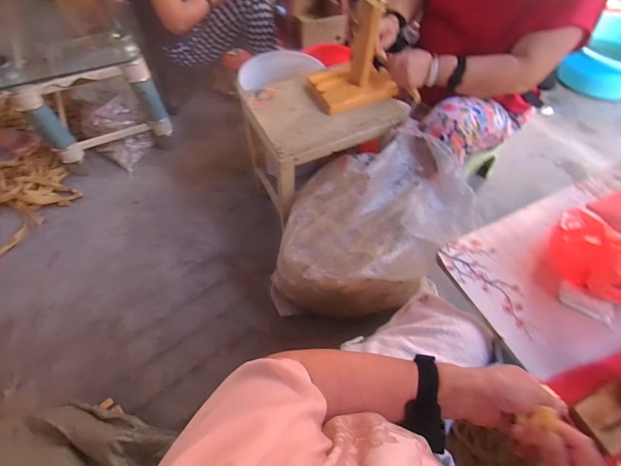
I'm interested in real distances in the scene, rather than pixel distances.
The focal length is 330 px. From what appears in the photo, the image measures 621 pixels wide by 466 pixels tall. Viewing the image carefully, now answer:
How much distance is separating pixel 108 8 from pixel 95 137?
0.805 m

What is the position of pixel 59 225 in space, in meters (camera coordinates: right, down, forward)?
(-0.931, -0.029, 1.214)

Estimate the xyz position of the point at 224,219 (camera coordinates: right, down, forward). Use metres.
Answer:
(-0.330, -0.053, 1.251)

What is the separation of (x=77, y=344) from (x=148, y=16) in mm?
1169

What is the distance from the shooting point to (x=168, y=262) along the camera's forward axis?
115.1cm

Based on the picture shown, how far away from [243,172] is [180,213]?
29.0cm

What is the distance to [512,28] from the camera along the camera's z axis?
2.530ft

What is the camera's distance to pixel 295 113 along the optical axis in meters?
0.849

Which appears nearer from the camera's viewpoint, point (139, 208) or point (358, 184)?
point (358, 184)

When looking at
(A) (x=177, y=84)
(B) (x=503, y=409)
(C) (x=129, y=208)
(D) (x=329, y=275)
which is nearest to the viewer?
(B) (x=503, y=409)

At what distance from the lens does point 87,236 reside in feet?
3.935

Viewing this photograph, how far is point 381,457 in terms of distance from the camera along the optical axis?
0.727 ft

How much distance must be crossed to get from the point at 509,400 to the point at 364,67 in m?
0.753

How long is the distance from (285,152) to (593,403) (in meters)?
0.708

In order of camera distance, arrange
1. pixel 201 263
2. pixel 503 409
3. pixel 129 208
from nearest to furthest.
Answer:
pixel 503 409, pixel 201 263, pixel 129 208

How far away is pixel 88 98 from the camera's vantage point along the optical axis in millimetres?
1280

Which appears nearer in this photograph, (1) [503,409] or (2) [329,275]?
(1) [503,409]

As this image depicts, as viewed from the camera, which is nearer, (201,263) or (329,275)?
(329,275)

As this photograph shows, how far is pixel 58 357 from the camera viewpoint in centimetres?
97.0

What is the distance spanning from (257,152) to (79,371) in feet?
2.720

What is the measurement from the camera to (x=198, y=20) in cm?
123.4

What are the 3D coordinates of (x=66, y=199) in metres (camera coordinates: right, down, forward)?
(-0.936, -0.128, 1.258)

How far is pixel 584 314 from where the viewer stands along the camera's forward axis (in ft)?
1.837
